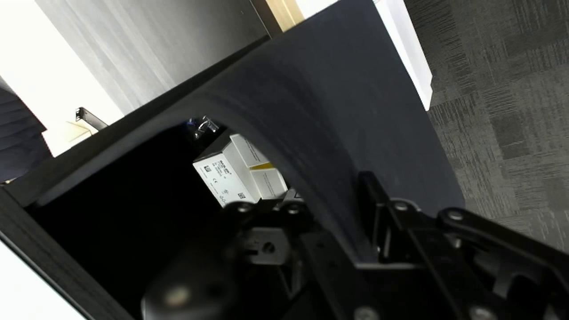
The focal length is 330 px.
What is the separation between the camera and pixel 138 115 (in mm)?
265

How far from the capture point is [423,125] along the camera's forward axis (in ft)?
0.962

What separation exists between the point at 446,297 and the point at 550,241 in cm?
183.5

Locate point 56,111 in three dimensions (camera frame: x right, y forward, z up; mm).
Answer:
(-588, 834, 126)

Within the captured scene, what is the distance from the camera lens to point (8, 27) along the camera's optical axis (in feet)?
2.343

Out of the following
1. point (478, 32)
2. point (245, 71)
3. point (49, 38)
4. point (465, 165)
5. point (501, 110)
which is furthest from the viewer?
point (465, 165)

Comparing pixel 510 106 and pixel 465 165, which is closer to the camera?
pixel 510 106

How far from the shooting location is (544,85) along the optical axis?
114.7cm

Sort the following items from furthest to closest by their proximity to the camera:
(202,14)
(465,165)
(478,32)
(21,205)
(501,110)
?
(465,165) → (501,110) → (478,32) → (202,14) → (21,205)

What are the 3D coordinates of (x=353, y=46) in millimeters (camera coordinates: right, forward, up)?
(47, 231, 81)

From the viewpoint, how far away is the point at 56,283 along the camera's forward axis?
19.8 cm

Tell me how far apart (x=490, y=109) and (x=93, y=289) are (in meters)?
1.418

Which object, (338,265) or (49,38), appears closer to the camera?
(338,265)

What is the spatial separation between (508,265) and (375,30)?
224 millimetres

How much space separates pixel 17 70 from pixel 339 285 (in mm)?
1019

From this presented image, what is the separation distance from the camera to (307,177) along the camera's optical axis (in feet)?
0.486

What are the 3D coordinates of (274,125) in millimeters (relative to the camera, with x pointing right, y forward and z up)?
(-5, 144, 16)

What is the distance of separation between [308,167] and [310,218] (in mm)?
31

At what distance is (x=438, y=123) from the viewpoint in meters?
1.370

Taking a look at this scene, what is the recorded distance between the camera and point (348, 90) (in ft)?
0.674

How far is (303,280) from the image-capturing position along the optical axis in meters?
0.094

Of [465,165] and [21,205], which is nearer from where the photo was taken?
[21,205]

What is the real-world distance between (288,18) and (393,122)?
281mm
